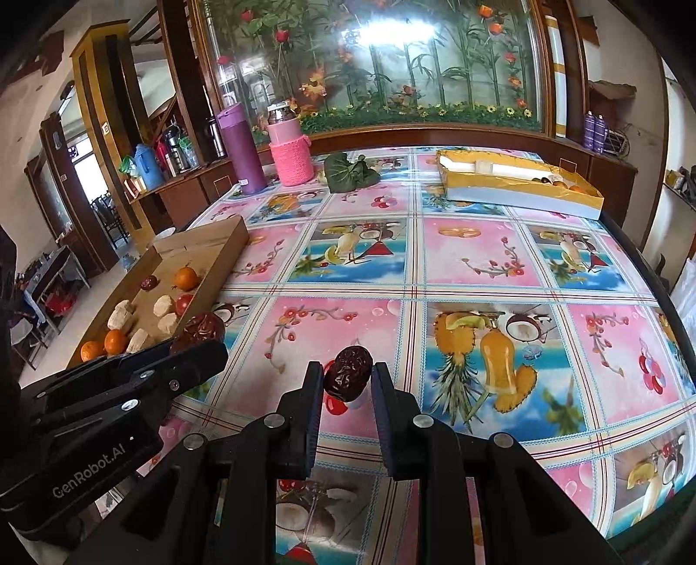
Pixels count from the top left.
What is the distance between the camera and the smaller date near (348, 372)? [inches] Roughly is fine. 5 inches
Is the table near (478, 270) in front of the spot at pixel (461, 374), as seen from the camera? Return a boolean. false
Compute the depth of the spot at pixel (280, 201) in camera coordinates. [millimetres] 471 millimetres
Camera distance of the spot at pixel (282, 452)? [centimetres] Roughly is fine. 7 centimetres
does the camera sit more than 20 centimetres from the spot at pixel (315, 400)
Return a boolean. false
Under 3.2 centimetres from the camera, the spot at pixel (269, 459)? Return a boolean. false
